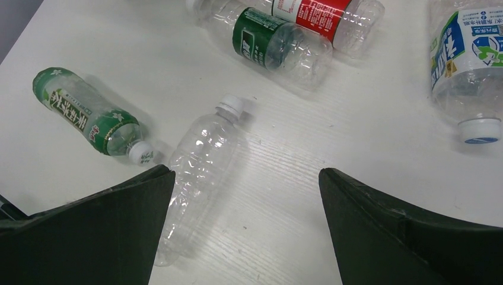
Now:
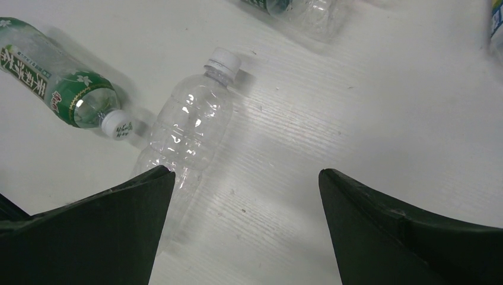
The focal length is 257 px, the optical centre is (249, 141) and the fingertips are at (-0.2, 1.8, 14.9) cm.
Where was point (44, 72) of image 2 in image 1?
[86, 110]
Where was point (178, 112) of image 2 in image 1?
[195, 142]
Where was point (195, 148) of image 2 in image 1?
[205, 174]
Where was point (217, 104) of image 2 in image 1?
[224, 138]
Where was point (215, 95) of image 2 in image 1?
[224, 130]
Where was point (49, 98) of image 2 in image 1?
[88, 131]
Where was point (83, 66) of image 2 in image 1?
[116, 105]
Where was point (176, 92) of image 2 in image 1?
[193, 127]
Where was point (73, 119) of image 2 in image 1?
[106, 147]
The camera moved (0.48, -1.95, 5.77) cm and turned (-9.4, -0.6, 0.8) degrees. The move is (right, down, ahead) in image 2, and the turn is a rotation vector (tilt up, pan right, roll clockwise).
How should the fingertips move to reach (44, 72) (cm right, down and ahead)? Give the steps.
Same point in image 1: (86, 110)
Lens distortion: small
With the camera's turn undone = (86, 110) rotated by (9.4, 0.6, -0.8) degrees = (84, 69)
Disparity in x = 84 − 44 = 40 px
Pixels from centre = 84 − 249 = -165 px
Depth = (focal length × move right − pixels from centre × move ahead) / disparity = (257 × 0.48 − (-165) × 5.77) / 40 = (123.36 − (-952.05)) / 40 = 1075.41 / 40 = 26.9 cm
Right of the camera ≈ -21.8 cm
Down from the camera ≈ -7.4 cm
Offset = (right, down, depth) − fingertips = (-21.8, -7.4, 26.9) − (-0.2, 1.8, 14.9) = (-21.6, -9.2, 12.0) cm
Would the fingertips close on that exact spot? no
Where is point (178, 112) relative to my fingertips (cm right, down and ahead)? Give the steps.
Same point in image 1: (195, 142)
Lens distortion: small
With the camera's turn undone = (195, 142) rotated by (9.4, 0.6, -0.8) degrees = (197, 100)
Disparity in x = 197 − 178 = 19 px
Pixels from centre = 197 − 249 = -52 px
Depth = (focal length × move right − pixels from centre × move ahead) / disparity = (257 × 0.48 − (-52) × 5.77) / 19 = (123.36 − (-300.04)) / 19 = 423.4 / 19 = 22.3 cm
Right of the camera = (x − centre x) × depth / focal length = (178 − 249) × 22.3 / 257 = -6.2 cm
Down from the camera = (y − centre y) × depth / focal length = (112 − 141) × 22.3 / 257 = -2.5 cm
Offset = (right, down, depth) − fingertips = (-6.2, -2.5, 22.3) − (-0.2, 1.8, 14.9) = (-6.0, -4.3, 7.4) cm
Would the fingertips close on that exact spot? no
